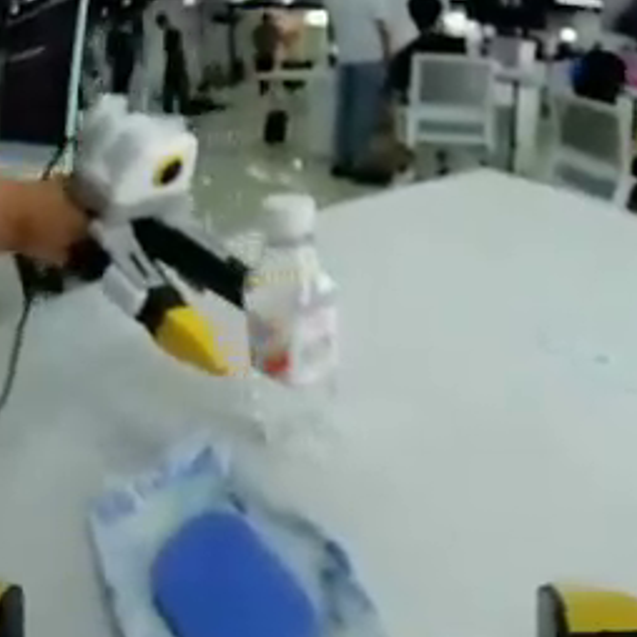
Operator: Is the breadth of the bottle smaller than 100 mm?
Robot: yes
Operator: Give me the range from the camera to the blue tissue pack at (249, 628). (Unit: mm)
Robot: 253 mm
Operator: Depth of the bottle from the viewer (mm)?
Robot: 329 mm
